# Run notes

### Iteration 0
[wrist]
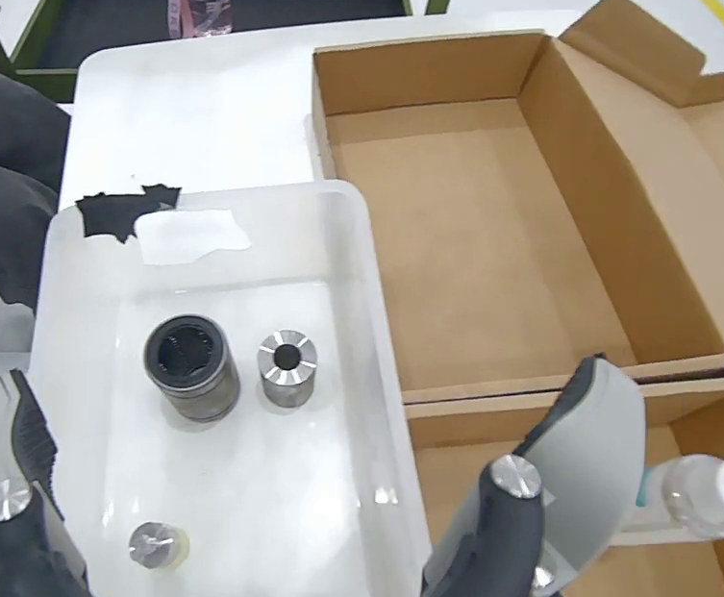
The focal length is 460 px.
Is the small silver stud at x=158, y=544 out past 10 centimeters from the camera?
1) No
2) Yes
2

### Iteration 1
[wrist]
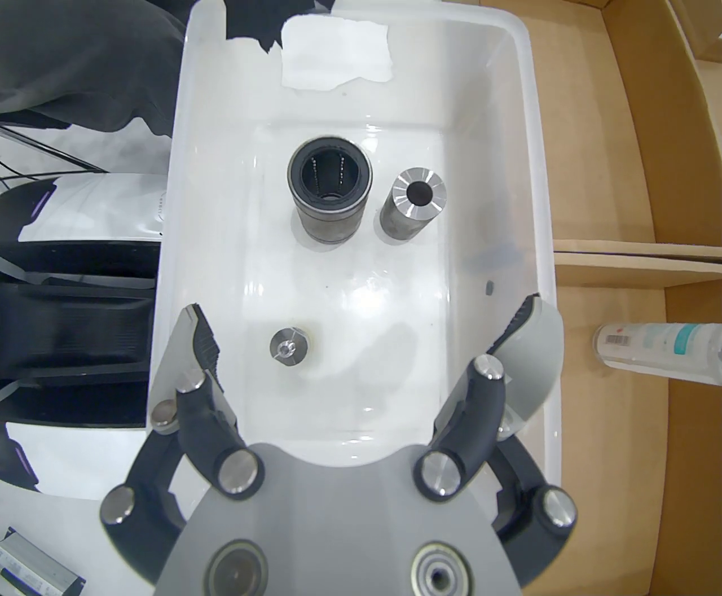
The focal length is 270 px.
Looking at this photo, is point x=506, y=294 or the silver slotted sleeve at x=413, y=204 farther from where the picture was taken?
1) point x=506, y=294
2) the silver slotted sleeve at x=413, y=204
2
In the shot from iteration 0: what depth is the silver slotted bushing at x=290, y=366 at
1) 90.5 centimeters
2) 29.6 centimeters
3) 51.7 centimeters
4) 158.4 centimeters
2

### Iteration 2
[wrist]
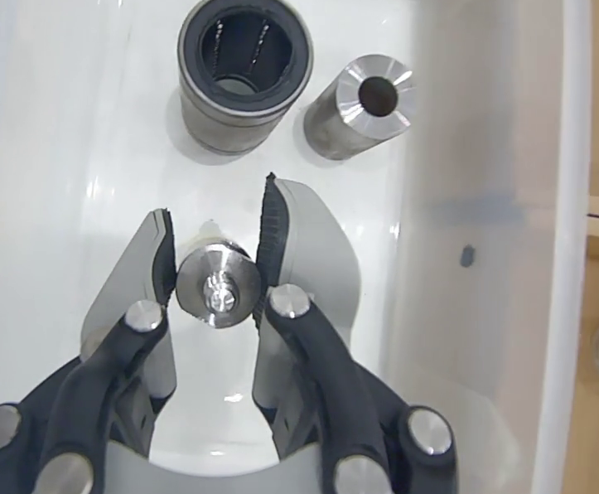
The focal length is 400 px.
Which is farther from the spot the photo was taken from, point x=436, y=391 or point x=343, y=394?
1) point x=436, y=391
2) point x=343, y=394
1
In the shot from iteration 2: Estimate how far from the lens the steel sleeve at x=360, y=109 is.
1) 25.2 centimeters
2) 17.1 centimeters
2

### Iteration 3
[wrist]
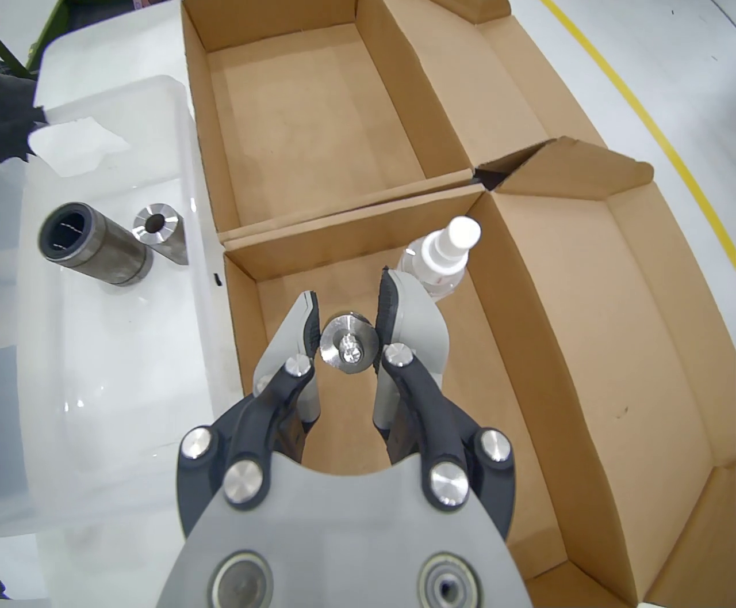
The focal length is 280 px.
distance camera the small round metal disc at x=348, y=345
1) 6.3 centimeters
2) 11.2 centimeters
2
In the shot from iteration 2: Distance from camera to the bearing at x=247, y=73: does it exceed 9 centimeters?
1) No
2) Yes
2
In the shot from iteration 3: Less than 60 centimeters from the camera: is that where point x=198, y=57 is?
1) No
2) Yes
2
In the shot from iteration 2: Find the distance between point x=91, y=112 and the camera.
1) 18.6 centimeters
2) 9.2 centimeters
1
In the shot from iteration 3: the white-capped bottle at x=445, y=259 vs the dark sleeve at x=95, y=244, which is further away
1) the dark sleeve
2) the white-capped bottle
1
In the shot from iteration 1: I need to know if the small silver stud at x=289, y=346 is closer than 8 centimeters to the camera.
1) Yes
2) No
2
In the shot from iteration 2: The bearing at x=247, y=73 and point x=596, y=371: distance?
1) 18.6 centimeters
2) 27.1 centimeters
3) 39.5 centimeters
2
